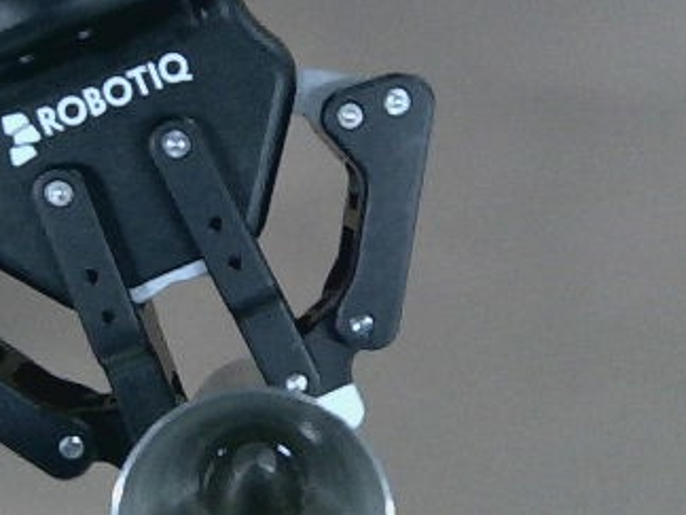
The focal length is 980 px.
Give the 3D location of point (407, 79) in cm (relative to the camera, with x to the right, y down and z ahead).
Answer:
(1.2, -3.4, 18.7)

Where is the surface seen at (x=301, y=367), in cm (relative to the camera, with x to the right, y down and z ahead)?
(-0.8, 2.1, 18.5)

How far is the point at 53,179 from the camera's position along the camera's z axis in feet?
0.570

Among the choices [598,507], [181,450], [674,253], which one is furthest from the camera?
[674,253]

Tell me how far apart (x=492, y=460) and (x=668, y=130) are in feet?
0.579

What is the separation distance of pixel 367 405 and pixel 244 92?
0.856ft

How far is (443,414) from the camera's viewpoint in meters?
0.423

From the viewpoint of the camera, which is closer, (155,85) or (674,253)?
(155,85)

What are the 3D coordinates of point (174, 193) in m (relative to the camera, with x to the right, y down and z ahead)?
(-0.030, -0.011, 0.175)

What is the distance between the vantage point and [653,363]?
0.437 meters

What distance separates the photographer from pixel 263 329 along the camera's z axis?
0.182 meters

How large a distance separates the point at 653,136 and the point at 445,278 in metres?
0.121

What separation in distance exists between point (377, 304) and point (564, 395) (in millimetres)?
259

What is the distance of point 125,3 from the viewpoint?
163 millimetres

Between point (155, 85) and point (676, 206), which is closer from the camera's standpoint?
point (155, 85)

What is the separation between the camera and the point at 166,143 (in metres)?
0.174

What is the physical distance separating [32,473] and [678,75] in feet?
1.135

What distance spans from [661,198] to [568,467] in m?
0.131

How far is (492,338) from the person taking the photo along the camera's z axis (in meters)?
0.434

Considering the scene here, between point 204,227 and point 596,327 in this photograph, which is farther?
point 596,327

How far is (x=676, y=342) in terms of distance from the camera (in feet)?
1.447

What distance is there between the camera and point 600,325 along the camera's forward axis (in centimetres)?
44.0

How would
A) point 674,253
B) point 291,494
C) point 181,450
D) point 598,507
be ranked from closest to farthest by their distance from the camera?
1. point 181,450
2. point 291,494
3. point 598,507
4. point 674,253
